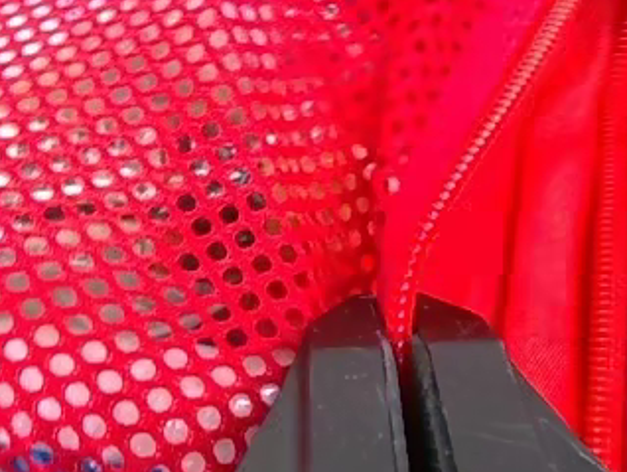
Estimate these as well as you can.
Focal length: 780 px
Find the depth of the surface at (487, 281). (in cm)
10.4 centimetres.
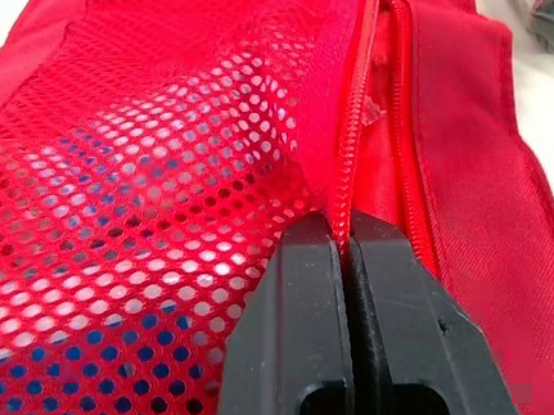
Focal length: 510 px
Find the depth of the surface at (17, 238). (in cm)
10.4 centimetres.
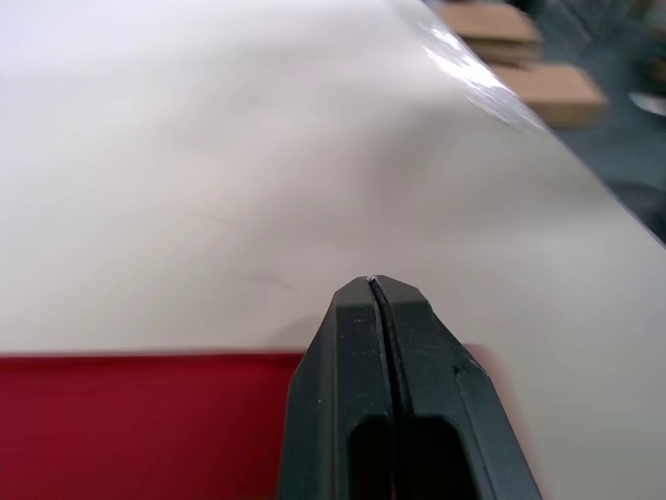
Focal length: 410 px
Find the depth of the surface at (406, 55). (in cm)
26.8 centimetres.
